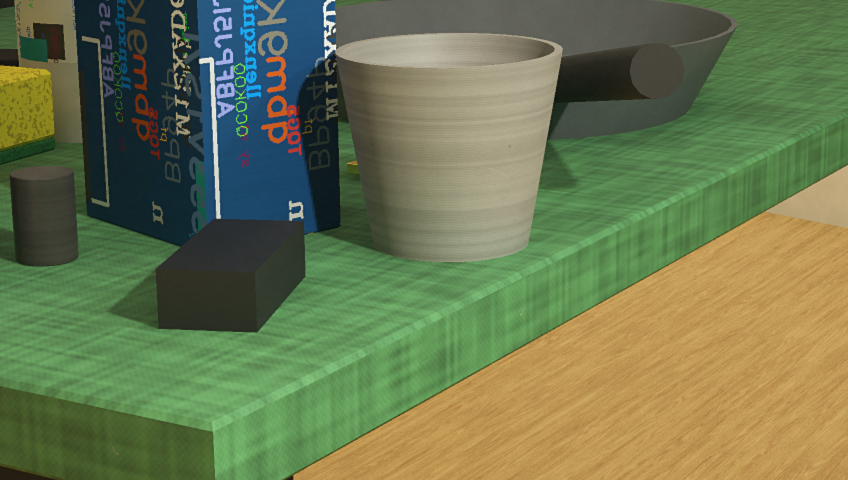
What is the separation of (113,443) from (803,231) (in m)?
4.044

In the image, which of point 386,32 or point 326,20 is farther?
point 386,32

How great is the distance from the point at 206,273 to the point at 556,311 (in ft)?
0.517

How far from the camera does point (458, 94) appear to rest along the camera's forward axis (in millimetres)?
686

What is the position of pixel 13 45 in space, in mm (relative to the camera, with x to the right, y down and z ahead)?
(-273, -129, 1259)

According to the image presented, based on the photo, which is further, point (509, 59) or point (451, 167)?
point (509, 59)

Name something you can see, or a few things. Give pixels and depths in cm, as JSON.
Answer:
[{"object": "block", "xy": [231, 275], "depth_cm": 62.7}]

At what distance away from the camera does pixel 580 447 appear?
3.127m

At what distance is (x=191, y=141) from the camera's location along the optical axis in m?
0.721

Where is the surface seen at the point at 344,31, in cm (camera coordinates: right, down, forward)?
(-4.5, -11.8, 107.4)

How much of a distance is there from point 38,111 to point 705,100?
35.9 centimetres

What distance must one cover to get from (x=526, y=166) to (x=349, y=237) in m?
0.083

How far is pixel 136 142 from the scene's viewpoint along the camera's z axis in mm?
751

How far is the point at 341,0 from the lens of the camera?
1.460 m

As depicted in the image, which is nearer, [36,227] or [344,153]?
[36,227]

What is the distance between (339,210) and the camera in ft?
2.508

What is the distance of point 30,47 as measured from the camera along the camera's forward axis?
3.083ft

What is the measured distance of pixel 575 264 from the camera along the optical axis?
734 mm
